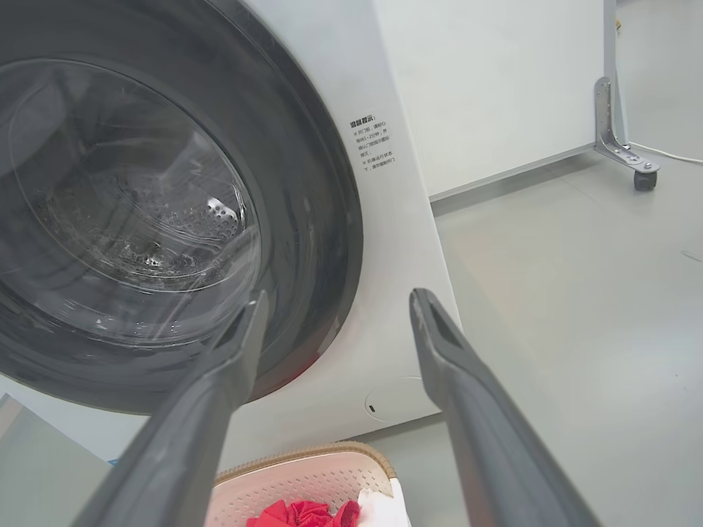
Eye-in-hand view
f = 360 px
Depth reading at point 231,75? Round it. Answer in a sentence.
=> In this image, the depth of point 231,75 is roughly 29cm.
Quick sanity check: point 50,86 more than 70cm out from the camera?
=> nope
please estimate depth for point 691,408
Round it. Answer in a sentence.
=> From where the picture was taken, point 691,408 is about 46cm away.
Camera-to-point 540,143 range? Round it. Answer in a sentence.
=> In this image, the depth of point 540,143 is roughly 98cm.
